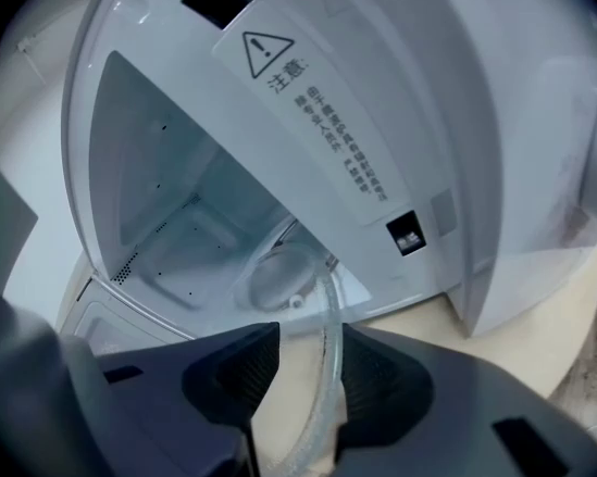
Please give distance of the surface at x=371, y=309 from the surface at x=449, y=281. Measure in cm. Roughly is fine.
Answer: 5 centimeters.
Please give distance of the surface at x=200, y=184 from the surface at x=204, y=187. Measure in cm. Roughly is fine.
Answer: 2 centimeters.
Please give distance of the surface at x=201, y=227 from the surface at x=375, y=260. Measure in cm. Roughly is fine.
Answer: 38 centimeters.
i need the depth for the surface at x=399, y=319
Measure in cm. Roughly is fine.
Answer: 11 centimeters.
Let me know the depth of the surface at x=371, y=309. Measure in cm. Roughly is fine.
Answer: 10 centimeters.
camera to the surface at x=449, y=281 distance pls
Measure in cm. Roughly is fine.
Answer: 7 centimeters.
